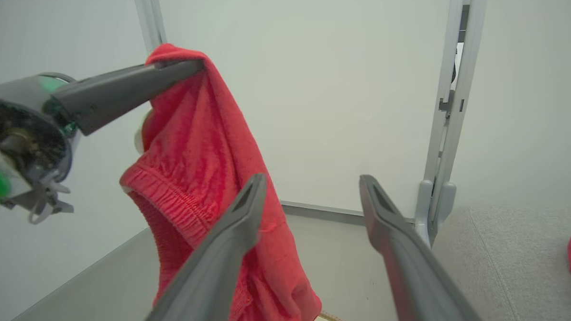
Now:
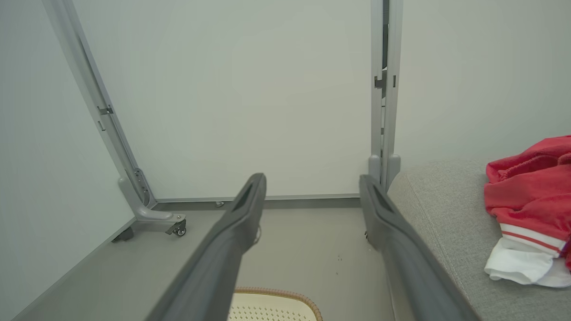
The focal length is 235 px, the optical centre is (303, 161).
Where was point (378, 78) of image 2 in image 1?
[444, 100]
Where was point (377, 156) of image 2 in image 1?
[429, 182]
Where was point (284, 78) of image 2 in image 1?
[343, 90]
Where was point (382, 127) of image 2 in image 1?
[441, 151]
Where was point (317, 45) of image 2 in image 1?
[382, 60]
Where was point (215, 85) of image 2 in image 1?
[274, 90]
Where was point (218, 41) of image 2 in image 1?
[283, 48]
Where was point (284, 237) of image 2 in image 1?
[319, 250]
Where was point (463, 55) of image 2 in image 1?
[546, 86]
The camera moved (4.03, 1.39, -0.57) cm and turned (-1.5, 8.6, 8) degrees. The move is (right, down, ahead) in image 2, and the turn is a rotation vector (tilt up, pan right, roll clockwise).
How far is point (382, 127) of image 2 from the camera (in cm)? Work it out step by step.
In image 1: (441, 151)
Lens distortion: small
Without the rotation = (441, 151) rotated by (1.5, -8.6, -8) degrees = (395, 130)
Disparity in x = 395 - 382 = 13 px
Pixels from centre = 395 - 303 = 92 px
Depth = (focal length * move right - pixels from centre * move ahead) / disparity = (235 * 4.03 - 92 * (-0.57)) / 13 = (947.05 - (-52.44)) / 13 = 999.49 / 13 = 76.9 cm
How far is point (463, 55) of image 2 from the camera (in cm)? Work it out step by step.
In image 1: (546, 86)
Lens distortion: too large to triangulate
Depth ≈ 65.7 cm
